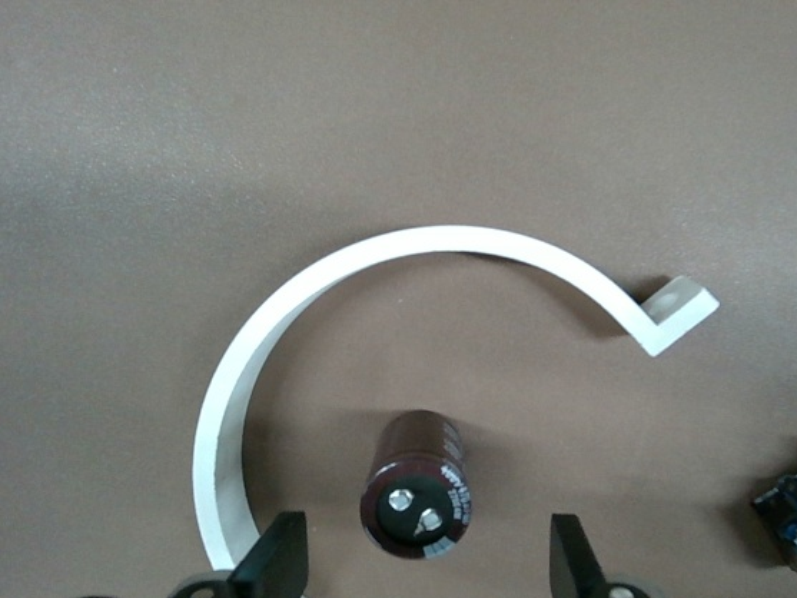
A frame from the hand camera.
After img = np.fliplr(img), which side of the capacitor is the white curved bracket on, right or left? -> Right.
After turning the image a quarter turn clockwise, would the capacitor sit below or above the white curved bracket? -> Below.
